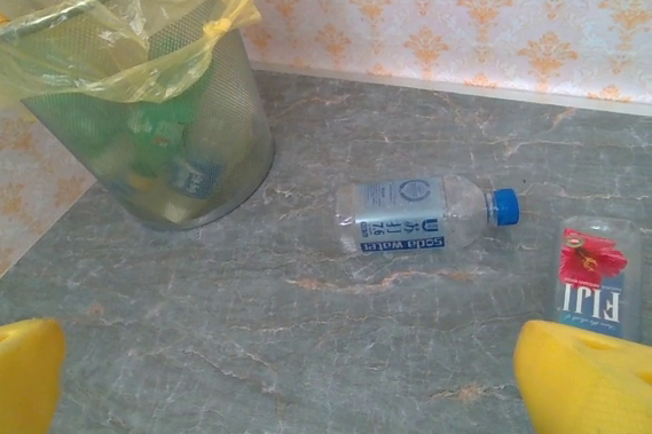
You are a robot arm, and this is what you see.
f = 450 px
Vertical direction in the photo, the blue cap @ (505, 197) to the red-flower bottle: down.
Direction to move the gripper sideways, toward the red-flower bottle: right.
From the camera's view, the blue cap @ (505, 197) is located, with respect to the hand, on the right.
